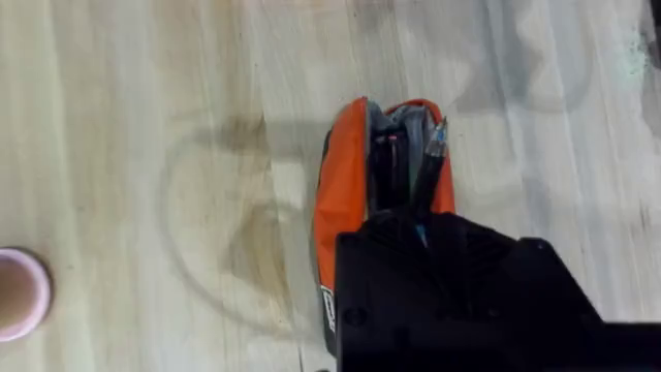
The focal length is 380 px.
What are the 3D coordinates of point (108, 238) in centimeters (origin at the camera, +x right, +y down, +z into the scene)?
(-19.9, 4.4, 34.2)

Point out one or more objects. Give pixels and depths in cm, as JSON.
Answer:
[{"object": "open bag", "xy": [346, 211], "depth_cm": 26.5}, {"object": "pen", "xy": [431, 163], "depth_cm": 19.0}, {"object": "small pink cup", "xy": [16, 295], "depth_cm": 32.0}]

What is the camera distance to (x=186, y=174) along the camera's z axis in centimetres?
34.6

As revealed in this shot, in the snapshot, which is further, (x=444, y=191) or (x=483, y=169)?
(x=483, y=169)

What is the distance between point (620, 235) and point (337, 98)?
0.294 m

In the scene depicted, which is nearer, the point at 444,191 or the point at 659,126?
the point at 444,191

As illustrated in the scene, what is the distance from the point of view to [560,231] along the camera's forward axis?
1.149 ft

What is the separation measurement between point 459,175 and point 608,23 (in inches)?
8.12

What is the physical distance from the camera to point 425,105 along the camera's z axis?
0.291 m

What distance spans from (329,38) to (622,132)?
29.0cm

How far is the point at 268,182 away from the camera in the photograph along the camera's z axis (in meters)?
0.347

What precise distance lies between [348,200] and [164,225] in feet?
0.601

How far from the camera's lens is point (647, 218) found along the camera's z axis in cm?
35.2

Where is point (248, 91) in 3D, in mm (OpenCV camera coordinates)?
(-74, -92, 350)

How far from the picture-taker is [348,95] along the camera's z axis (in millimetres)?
352

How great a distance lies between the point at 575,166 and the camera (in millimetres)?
353

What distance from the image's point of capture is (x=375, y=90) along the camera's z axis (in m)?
0.352
